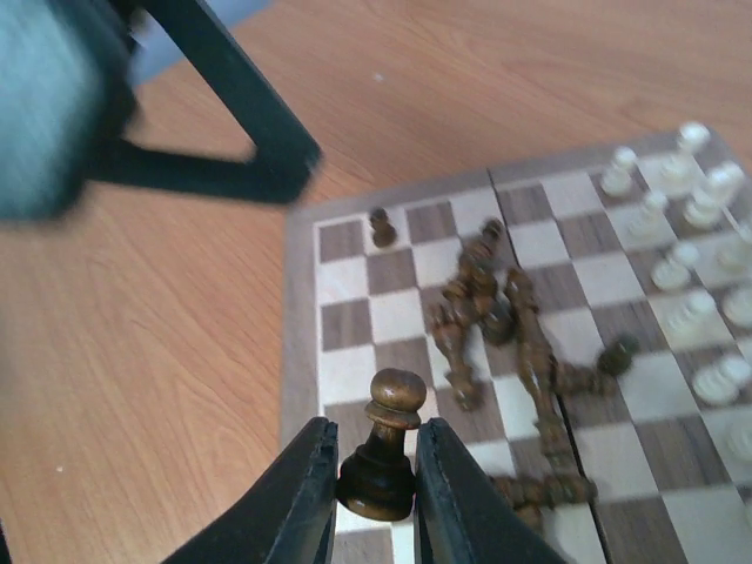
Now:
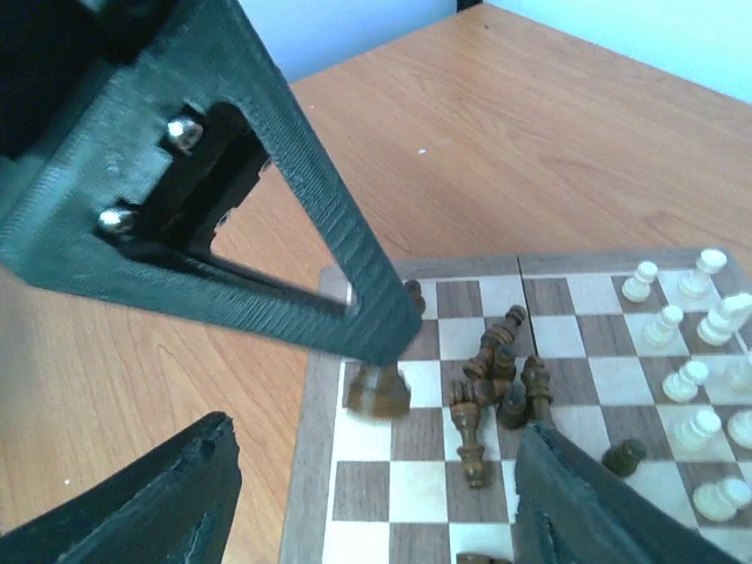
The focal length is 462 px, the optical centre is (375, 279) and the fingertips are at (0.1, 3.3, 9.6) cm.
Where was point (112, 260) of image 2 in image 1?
out of view
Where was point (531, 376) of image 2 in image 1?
[514, 289]
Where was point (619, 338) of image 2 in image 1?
[603, 236]
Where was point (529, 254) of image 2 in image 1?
[500, 165]
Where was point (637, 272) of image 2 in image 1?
[614, 161]
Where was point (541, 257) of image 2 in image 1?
[513, 166]
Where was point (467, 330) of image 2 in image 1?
[442, 253]
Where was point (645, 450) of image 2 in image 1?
[638, 344]
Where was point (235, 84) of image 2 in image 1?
out of view
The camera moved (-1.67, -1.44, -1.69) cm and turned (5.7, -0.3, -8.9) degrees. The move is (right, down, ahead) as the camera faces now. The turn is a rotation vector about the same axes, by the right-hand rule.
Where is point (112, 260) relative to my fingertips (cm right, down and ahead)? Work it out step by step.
In image 1: out of view, so can't triangulate
Depth ≈ 8.8 cm
Right of the camera = (x − centre x) × depth / focal length = (112 − 375) × 8.8 / 462 = -5.0 cm
Down from the camera = (y − centre y) × depth / focal length = (260 − 279) × 8.8 / 462 = -0.4 cm
From the fingertips = (right, down, depth) − fingertips = (-5.0, -0.4, 8.8) − (0.1, 3.3, 9.6) = (-5.1, -3.7, -0.8) cm
Is that point where the fingertips would close? no
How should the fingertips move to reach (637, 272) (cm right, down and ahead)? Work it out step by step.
In image 1: (614, 161)
Lens distortion: small
Corrected for the turn = (614, 161) rotated by (-5.7, 0.3, 8.9) degrees = (625, 246)
Parallax in y = 246 − 272 = -26 px
Pixels from centre = 246 − 279 = -33 px
Depth = (focal length × move down − pixels from centre × move ahead) / parallax = (462 × (-1.44) − (-33) × (-1.69)) / (-26) = (-665.28 − 55.77) / (-26) = -721.05 / (-26) = 27.7 cm
Right of the camera ≈ 15.9 cm
Down from the camera ≈ -0.5 cm
From the fingertips = (right, down, depth) − fingertips = (15.9, -0.5, 27.7) − (0.1, 3.3, 9.6) = (15.8, -3.8, 18.1) cm
Is that point where the fingertips would close? no
